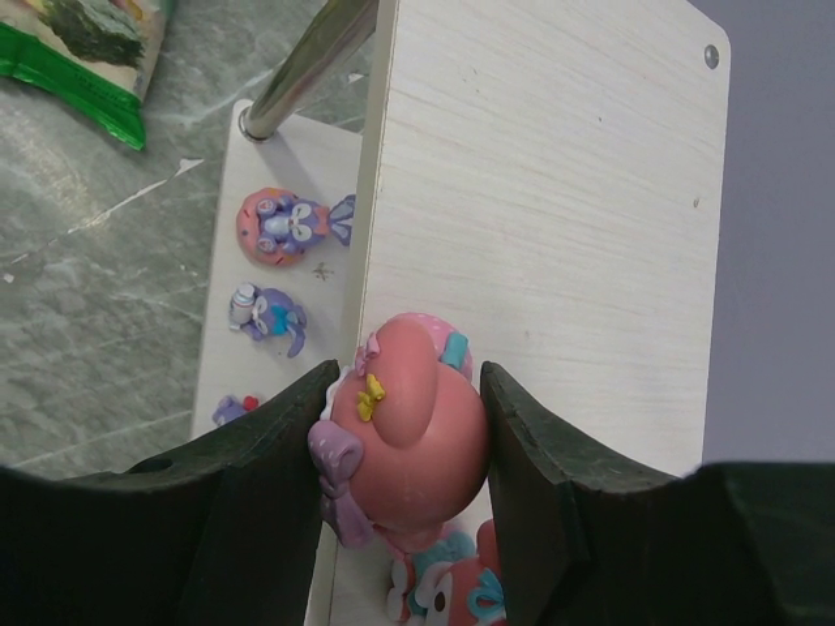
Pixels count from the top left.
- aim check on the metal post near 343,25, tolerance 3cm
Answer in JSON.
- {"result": false}
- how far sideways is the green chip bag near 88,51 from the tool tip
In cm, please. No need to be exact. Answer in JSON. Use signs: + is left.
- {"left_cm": 24}
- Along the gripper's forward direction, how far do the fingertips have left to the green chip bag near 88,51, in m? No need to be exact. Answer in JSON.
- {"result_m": 0.29}
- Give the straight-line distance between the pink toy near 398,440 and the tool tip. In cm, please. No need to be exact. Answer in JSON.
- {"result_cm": 4}
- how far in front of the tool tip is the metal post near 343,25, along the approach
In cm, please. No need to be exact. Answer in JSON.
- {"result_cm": 19}
